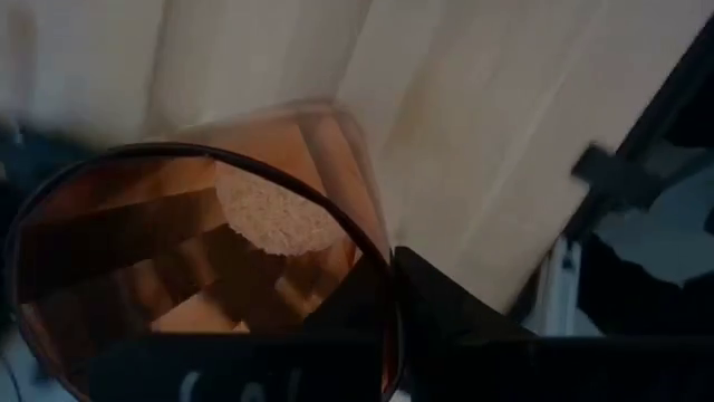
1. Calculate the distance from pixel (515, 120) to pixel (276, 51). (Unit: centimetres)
~17.0 cm
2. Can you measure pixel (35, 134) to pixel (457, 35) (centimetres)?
~32.3 cm
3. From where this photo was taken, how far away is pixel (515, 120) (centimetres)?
~24.6 cm
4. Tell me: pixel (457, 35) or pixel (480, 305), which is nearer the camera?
pixel (480, 305)
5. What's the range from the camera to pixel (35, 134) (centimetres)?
~27.7 cm
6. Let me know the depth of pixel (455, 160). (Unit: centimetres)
~25.9 cm
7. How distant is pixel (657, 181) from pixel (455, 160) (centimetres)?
~14.1 cm
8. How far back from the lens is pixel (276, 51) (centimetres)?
~24.4 cm
